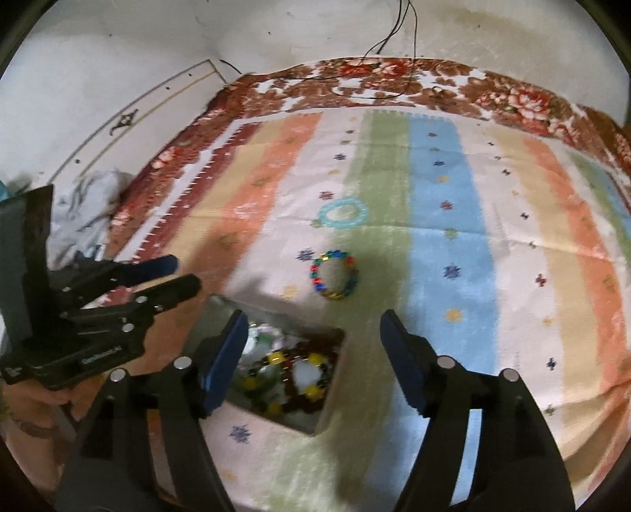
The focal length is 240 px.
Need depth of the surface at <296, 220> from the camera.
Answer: Approximately 36.2 cm.
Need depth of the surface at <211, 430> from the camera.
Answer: Approximately 19.3 cm.
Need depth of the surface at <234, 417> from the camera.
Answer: Approximately 20.2 cm.
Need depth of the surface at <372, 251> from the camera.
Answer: Approximately 30.3 cm.
